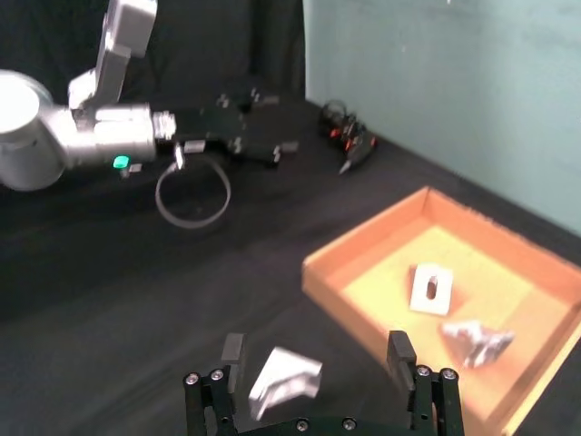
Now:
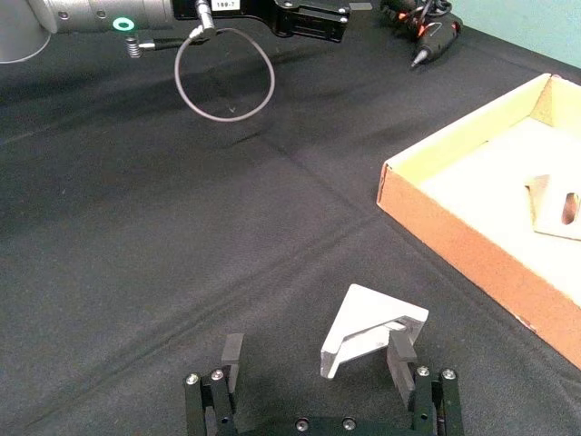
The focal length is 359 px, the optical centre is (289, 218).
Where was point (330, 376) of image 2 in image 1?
[260, 416]
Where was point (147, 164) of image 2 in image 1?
[131, 257]
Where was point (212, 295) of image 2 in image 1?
[179, 360]
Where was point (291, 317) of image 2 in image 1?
hidden
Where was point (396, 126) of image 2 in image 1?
[322, 224]
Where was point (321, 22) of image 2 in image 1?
[261, 160]
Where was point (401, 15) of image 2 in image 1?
[332, 133]
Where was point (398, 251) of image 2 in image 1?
[314, 323]
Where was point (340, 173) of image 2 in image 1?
[278, 262]
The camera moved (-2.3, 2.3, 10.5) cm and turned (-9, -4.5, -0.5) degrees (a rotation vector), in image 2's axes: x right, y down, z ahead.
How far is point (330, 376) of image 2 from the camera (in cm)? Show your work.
Match in image 1: (260, 416)
Lens distortion: small
Corrected for the turn = (260, 416) rotated by (9, 4.5, 0.5) degrees = (288, 347)
Disparity in x = 288 − 330 = -42 px
Pixels from centre = 288 − 289 = -1 px
Depth = (focal length × move right − pixels from centre × move ahead) ÷ disparity = (359 × (-2.3) − (-1) × 10.5) ÷ (-42) = (-825.7 − (-10.5)) ÷ (-42) = -815.2 ÷ (-42) = 19.4 cm
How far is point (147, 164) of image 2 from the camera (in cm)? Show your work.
Match in image 1: (131, 257)
Lens distortion: small
Corrected for the turn = (131, 257) rotated by (9, 4.5, 0.5) degrees = (164, 199)
Disparity in y = 199 − 164 = 35 px
Pixels from centre = 199 − 218 = -19 px
Depth = (focal length × move down − pixels from centre × move ahead) ÷ disparity = (359 × 2.3 − (-19) × 10.5) ÷ 35 = (825.7 − (-199.5)) ÷ 35 = 1025.2 ÷ 35 = 29.3 cm
